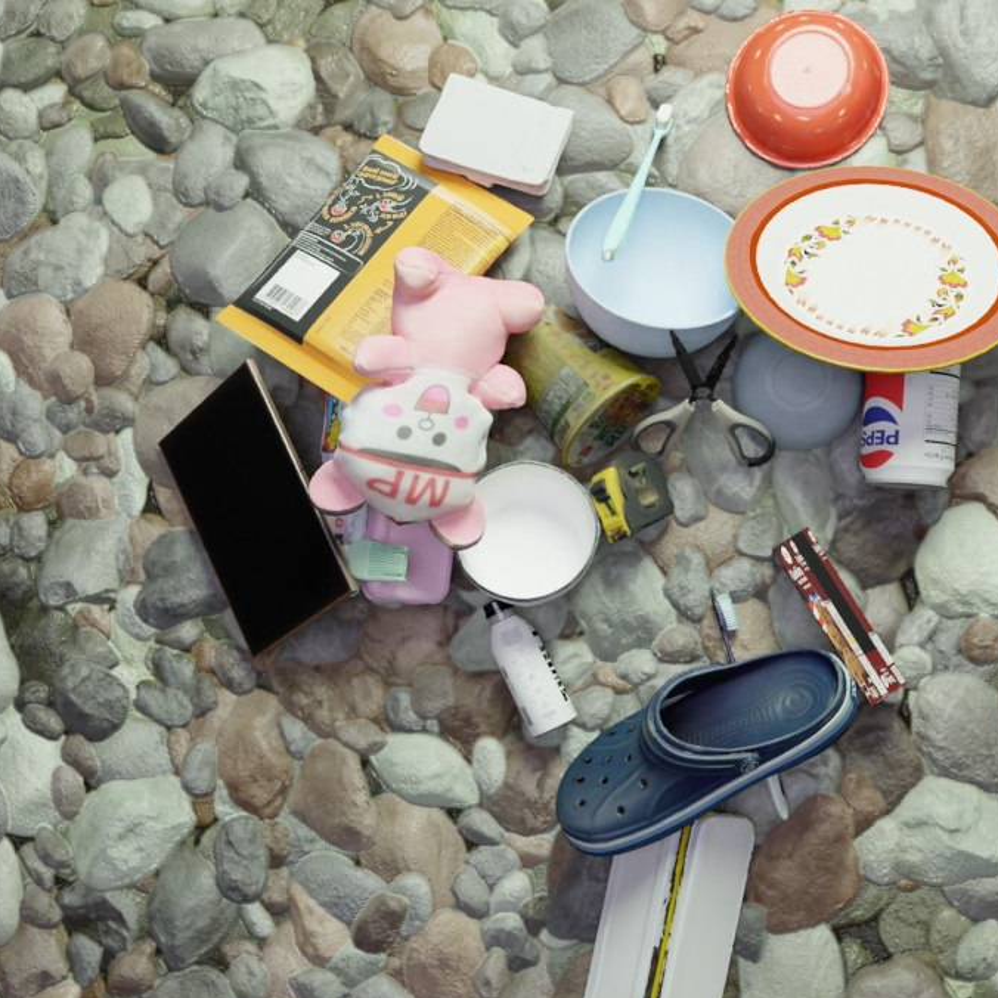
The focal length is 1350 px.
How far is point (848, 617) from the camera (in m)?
1.04
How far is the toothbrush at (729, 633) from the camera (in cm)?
108.5
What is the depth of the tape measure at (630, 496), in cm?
108.1
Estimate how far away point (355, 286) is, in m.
1.09
